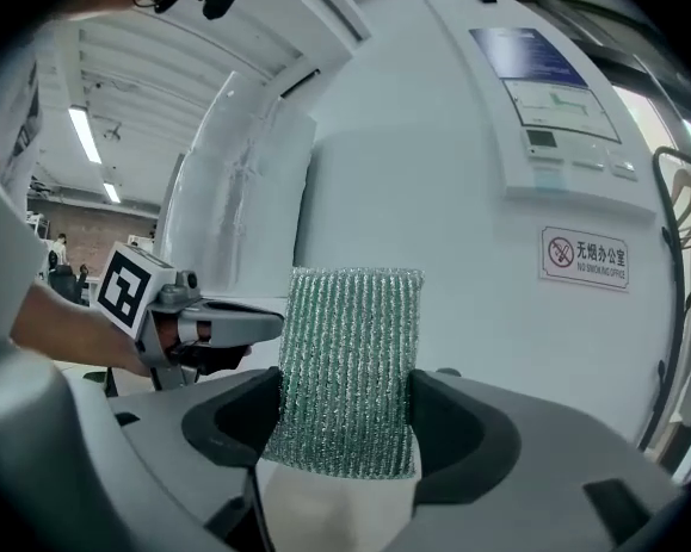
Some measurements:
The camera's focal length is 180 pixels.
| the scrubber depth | 8.0 centimeters |
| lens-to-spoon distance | Not in view |
